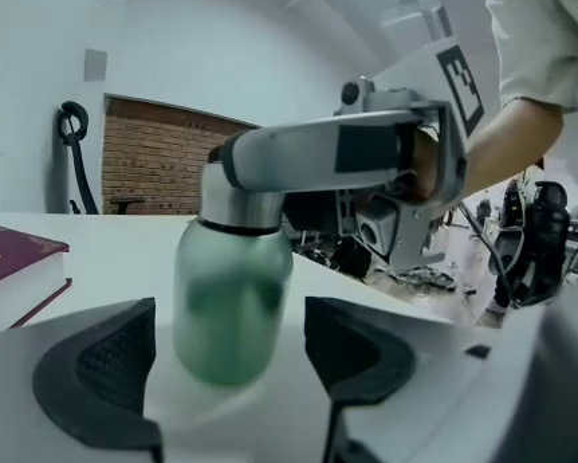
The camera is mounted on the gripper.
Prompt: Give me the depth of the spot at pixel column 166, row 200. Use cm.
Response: Maybe 160.9cm.

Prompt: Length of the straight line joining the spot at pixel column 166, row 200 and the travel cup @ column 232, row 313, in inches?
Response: My estimate is 74.2in.

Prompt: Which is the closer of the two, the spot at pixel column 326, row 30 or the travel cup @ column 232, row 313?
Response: The nearer one is the travel cup @ column 232, row 313.

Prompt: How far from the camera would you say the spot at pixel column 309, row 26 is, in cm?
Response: Approximately 205.3cm.

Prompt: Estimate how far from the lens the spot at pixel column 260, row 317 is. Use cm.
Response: The depth is 10.3cm.

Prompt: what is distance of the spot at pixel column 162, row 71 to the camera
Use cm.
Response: Somewhere near 108.8cm.

